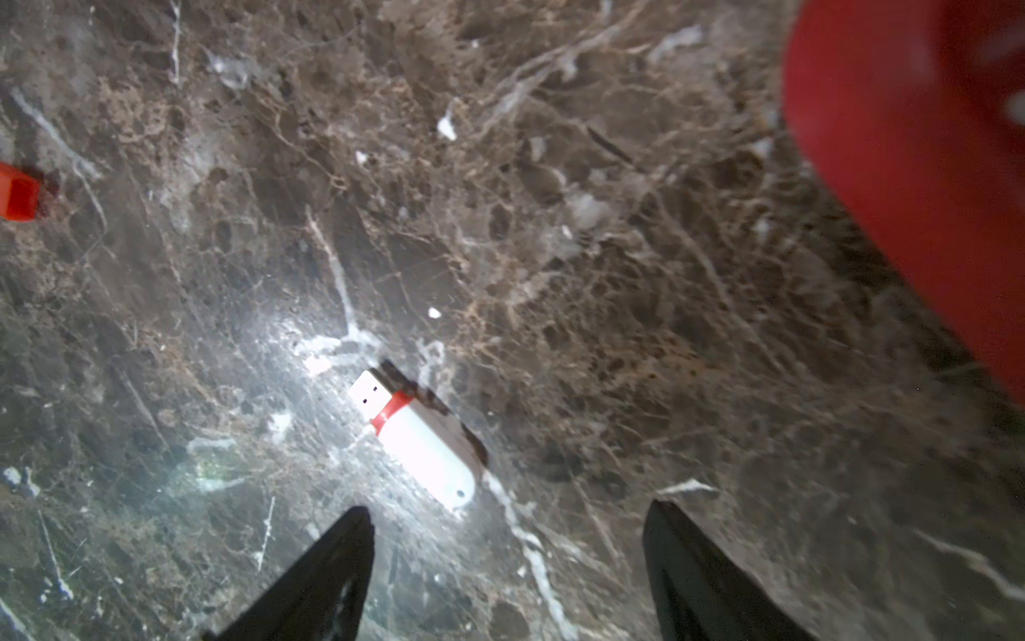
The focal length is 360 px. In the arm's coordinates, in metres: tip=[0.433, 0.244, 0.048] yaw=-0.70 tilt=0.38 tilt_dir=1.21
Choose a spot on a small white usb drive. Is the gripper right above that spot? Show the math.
Small white usb drive: at (435, 455)
Where the gripper would land: (526, 461)
Error right in the picture ≈ -0.032 m
Error up in the picture ≈ 0.003 m
Picture right, in the arm's axes = (cos(yaw), sin(yaw)) = (cos(-0.70), sin(-0.70)) = (0.765, -0.644)
Picture up, in the arm's axes = (-sin(yaw), cos(yaw)) = (0.644, 0.765)
Move = error right × picture right + error up × picture up = -0.032 × (0.765, -0.644) + 0.003 × (0.644, 0.765) = (-0.023, 0.023) m
New position = tip + move = (0.433, 0.244) + (-0.023, 0.023) = (0.410, 0.267) m
Length of the move = √((-0.023)² + 0.023²) = 0.033 m
Lined up (within 0.02 m)? 0.033 ≥ 0.02, so no
